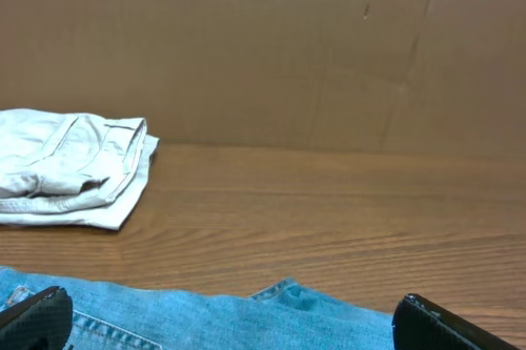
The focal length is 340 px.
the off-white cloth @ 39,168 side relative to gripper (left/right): left
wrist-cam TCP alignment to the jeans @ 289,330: right by 4.7 cm, then down by 16.6 cm
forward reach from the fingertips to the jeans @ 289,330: 13.6 cm
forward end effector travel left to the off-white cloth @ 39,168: 30.7 cm
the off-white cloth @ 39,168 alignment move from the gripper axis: left by 23.7 cm, then down by 9.0 cm
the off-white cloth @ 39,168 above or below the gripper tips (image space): above
